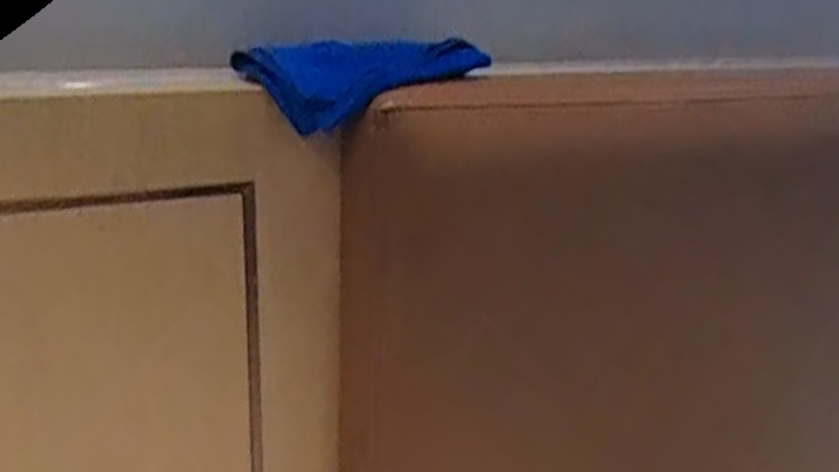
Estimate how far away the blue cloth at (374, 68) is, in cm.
54.3
